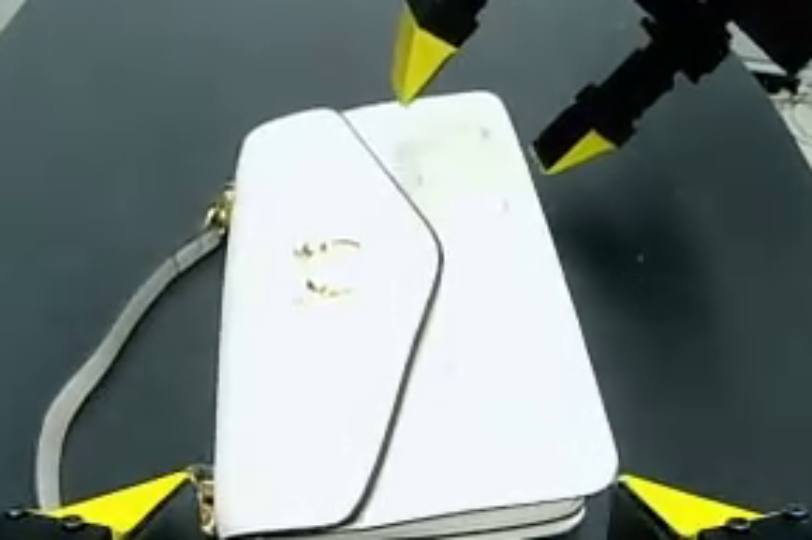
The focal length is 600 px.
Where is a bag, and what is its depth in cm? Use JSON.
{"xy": [391, 319], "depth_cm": 21.6}
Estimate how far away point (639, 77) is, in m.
0.256
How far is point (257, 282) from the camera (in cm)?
23.0
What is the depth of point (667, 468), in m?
0.230
